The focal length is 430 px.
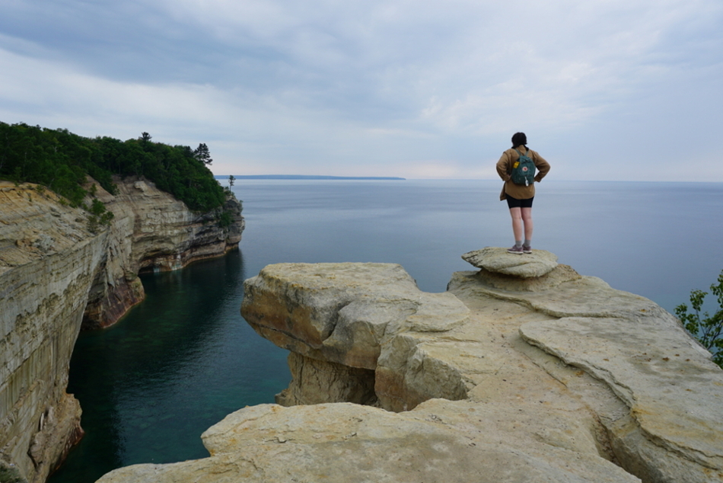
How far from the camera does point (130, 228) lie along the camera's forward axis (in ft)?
161

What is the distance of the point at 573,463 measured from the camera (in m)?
4.69

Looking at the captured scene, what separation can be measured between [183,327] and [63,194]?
15392 millimetres

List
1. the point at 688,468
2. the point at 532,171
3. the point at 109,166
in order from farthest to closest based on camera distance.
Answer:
the point at 109,166, the point at 532,171, the point at 688,468

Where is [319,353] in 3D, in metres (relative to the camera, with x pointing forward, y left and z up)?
(12.06, 1.18, -3.12)

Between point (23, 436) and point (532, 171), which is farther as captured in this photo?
point (23, 436)

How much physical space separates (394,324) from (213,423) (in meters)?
18.2

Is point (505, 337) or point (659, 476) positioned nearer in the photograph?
point (659, 476)

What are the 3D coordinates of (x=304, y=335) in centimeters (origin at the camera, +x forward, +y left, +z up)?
(1209, 160, -262)

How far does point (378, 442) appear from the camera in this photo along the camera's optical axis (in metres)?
4.97

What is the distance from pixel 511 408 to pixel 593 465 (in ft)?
5.52

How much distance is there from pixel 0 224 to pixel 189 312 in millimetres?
26407

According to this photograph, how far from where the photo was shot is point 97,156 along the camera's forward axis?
51000 millimetres

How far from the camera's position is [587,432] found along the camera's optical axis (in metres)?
5.72

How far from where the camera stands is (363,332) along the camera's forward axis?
10.3 meters

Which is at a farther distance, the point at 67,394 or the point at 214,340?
the point at 214,340

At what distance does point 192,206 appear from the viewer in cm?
6241

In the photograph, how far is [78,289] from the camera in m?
23.4

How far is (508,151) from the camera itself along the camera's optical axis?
38.5 feet

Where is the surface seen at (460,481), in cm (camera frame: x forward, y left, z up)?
(426, -97, -235)

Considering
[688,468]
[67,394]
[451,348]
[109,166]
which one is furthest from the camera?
[109,166]

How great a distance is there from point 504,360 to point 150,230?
5460cm

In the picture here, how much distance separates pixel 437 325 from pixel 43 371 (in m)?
18.3
